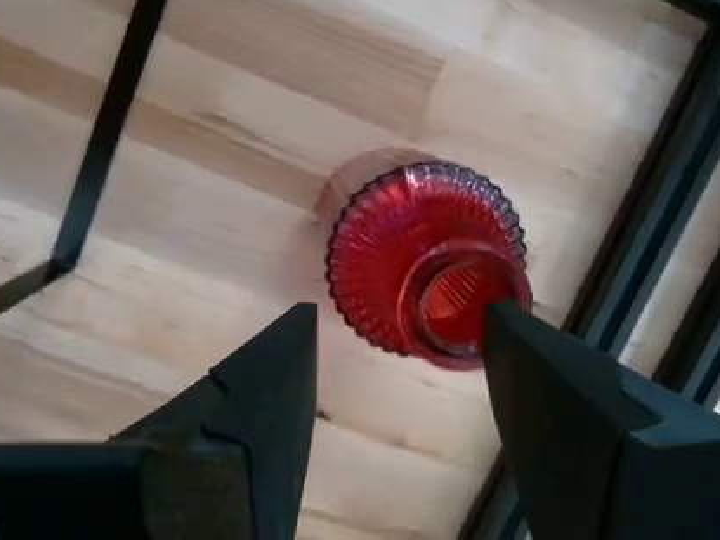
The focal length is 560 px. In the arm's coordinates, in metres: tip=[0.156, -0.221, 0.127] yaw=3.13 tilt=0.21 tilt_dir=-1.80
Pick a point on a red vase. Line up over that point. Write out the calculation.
Red vase: at (429, 263)
Where the gripper would land: (392, 298)
Gap right in the image ≈ 0.008 m
Gap up in the image ≈ 0.008 m
Image right, in the arm's axes = (cos(yaw), sin(yaw)) = (cos(3.13), sin(3.13)) = (-1.000, 0.012)
Image up, in the arm's axes = (-sin(yaw), cos(yaw)) = (-0.012, -1.000)
Move = gap right × image right + gap up × image up = 0.008 × (-1.000, 0.012) + 0.008 × (-0.012, -1.000) = (-0.008, -0.008) m
New position = tip + move = (0.156, -0.221) + (-0.008, -0.008) = (0.148, -0.229) m
Length of the move = √((-0.008)² + (-0.008)²) = 0.011 m
Already lined up (within 0.02 m)? 0.011 < 0.02, so yes
